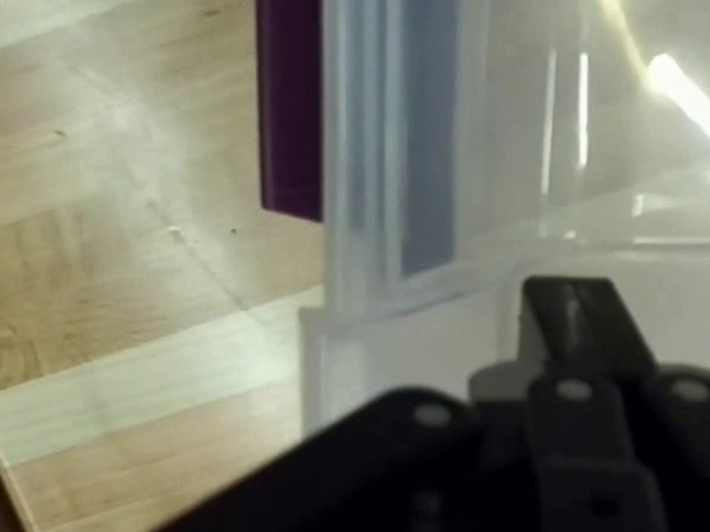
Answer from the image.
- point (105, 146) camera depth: 32.1 centimeters
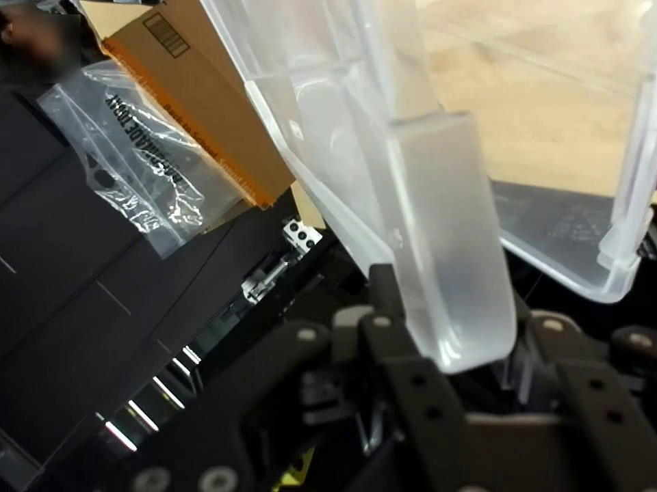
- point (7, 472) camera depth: 462.7 centimeters
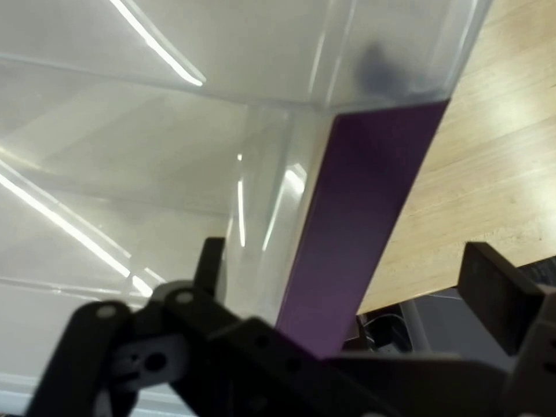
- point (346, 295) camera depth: 15.8 centimeters
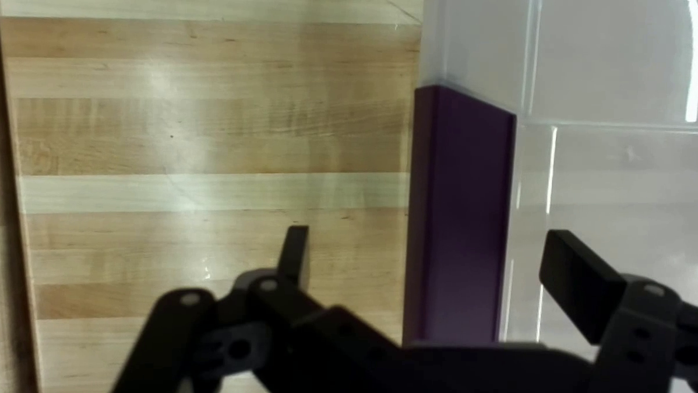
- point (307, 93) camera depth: 30.6 centimeters
